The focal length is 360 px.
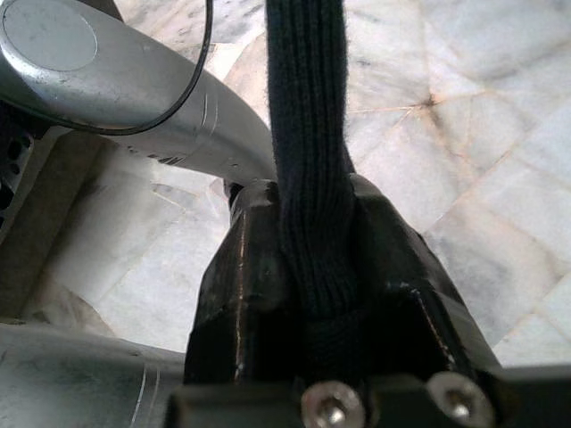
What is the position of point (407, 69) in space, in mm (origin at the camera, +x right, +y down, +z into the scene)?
(322, -372, 950)

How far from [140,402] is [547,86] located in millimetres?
1047

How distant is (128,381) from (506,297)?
735mm

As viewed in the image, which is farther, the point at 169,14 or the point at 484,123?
the point at 169,14

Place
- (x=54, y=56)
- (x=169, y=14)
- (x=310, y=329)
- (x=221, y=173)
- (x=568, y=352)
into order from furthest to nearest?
(x=169, y=14) > (x=568, y=352) > (x=221, y=173) > (x=54, y=56) > (x=310, y=329)

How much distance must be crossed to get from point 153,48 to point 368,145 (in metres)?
0.692

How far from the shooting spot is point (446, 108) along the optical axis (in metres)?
0.890

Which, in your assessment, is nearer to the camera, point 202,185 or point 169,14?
point 202,185

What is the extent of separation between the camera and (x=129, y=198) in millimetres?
1004

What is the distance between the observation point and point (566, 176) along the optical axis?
0.779 m

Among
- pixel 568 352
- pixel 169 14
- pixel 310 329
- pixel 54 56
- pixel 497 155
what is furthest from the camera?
pixel 169 14

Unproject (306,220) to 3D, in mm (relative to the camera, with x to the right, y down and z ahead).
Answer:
(4, 2, 63)

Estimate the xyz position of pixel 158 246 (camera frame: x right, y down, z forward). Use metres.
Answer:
(-0.335, 0.098, 0.939)

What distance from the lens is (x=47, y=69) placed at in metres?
0.236

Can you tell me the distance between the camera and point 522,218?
30.17 inches

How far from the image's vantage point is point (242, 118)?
0.358m

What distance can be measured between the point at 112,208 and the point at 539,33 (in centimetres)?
122.0

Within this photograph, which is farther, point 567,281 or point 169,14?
point 169,14

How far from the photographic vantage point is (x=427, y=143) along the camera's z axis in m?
0.870

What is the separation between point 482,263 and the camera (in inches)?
29.62

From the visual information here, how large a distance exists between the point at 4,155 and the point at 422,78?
3.020 feet

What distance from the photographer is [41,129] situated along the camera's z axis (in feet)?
0.957

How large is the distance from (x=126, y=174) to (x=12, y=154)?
2.622 ft
